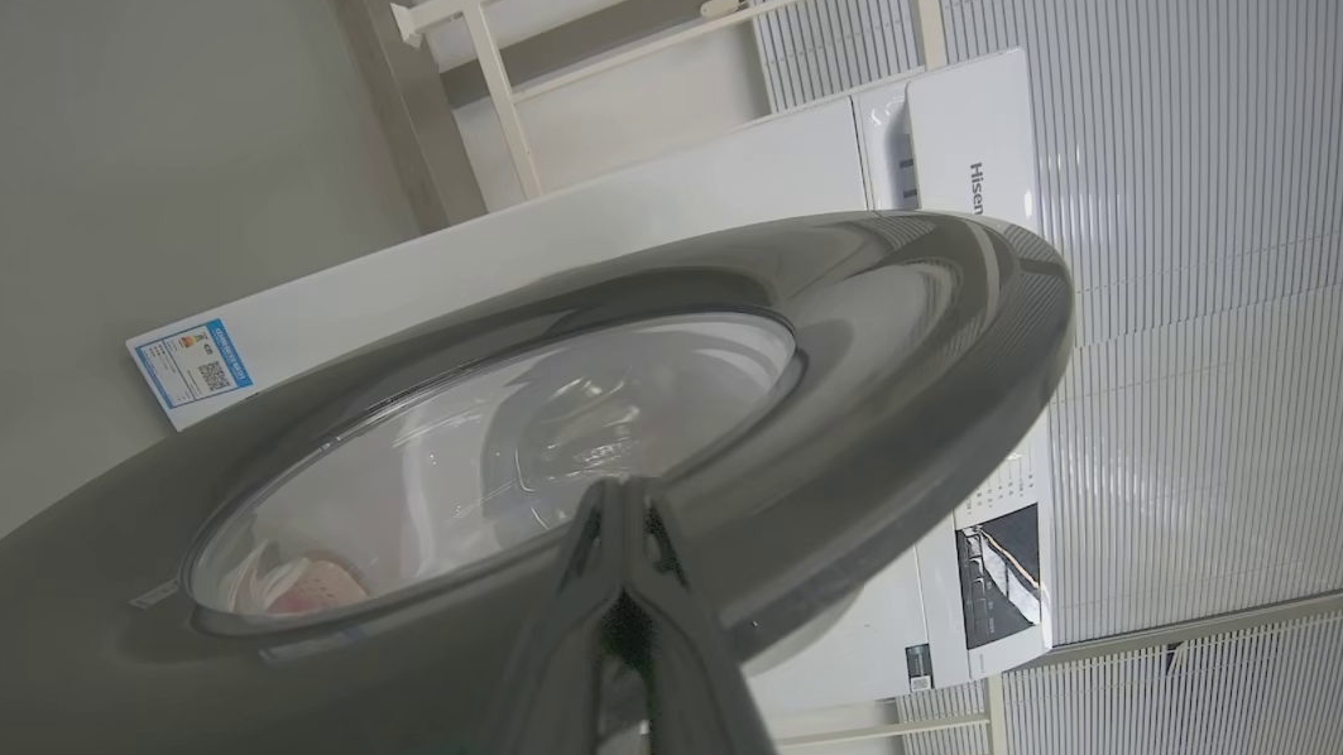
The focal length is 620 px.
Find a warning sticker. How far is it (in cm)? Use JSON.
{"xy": [192, 360], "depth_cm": 57.0}
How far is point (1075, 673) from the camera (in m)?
1.54
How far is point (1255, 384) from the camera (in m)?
1.22
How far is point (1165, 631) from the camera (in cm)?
146.7
